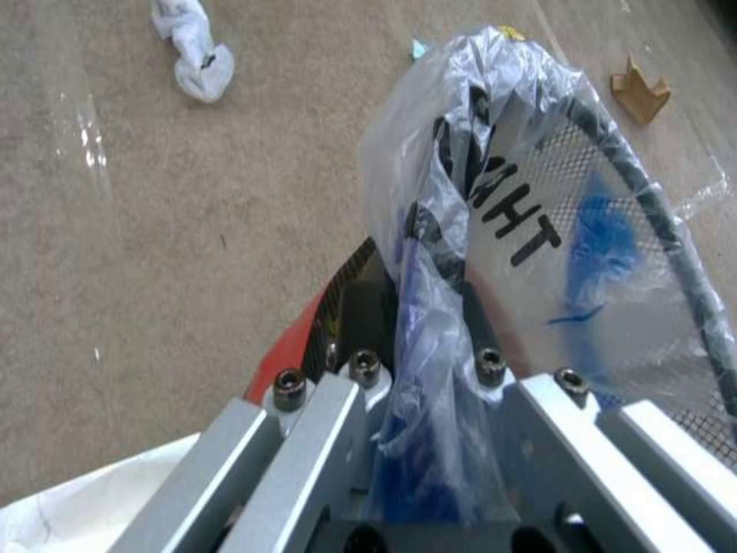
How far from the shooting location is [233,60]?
544 mm

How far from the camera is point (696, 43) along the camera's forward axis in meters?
1.572

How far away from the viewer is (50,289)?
36.2 cm

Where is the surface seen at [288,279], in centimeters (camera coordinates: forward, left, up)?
(47.0, 10.2, -0.5)

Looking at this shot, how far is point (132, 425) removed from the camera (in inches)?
13.95

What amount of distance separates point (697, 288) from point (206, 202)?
0.458 metres

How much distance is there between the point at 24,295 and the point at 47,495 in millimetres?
151

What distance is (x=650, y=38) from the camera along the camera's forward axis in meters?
1.368

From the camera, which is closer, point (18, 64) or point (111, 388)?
point (111, 388)

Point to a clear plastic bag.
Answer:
(537, 231)

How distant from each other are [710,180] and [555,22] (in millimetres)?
626

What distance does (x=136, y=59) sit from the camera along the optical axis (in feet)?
1.572

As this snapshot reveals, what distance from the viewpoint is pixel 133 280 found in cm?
39.6

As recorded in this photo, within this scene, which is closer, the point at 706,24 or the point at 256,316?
the point at 256,316

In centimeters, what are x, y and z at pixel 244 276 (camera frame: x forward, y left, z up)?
(44.8, 15.0, -0.1)

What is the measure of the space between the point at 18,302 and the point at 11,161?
0.119 meters

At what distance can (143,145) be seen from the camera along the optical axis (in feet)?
1.467
